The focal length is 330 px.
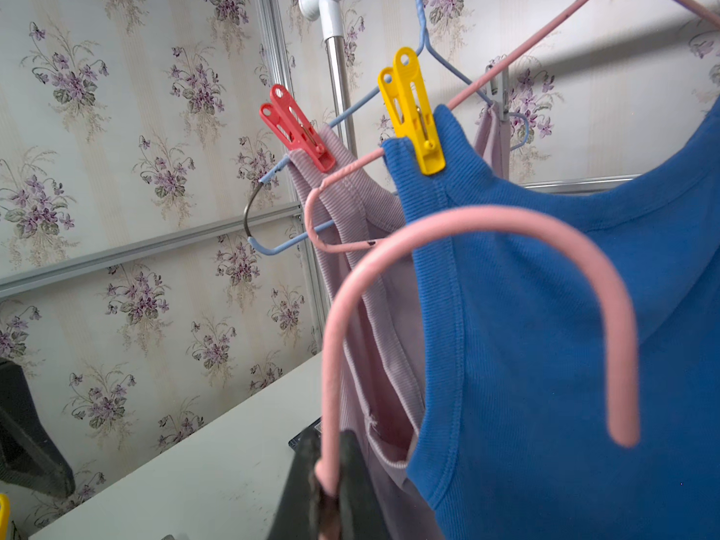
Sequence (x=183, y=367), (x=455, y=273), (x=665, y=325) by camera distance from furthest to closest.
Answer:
(x=183, y=367)
(x=665, y=325)
(x=455, y=273)

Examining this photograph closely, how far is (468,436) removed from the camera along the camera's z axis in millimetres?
212

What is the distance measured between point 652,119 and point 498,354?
1.425 ft

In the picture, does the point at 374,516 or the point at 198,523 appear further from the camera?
the point at 198,523

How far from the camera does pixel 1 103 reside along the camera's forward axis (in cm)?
46.8

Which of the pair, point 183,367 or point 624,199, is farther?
point 183,367

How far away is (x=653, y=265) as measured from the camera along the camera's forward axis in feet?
0.765

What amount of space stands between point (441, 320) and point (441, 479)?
0.306 feet

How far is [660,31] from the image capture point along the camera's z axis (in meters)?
0.426

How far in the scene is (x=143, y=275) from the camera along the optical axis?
649 mm

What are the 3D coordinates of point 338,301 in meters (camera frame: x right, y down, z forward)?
(-0.005, 0.007, 0.076)

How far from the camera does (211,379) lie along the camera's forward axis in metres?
0.783

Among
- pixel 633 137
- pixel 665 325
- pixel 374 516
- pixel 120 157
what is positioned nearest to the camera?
pixel 374 516

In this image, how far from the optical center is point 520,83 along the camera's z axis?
0.528 m

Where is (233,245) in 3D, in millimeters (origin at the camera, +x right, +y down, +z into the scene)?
(-317, -59, 790)

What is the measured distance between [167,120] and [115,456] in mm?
671

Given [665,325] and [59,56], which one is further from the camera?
[59,56]

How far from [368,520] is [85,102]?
77.5cm

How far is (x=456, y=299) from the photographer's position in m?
0.195

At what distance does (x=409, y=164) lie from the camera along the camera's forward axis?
17.1 cm

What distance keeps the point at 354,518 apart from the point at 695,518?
0.349 meters

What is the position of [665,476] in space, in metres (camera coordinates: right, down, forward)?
(0.230, 0.147, 0.279)

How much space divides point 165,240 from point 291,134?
0.569m
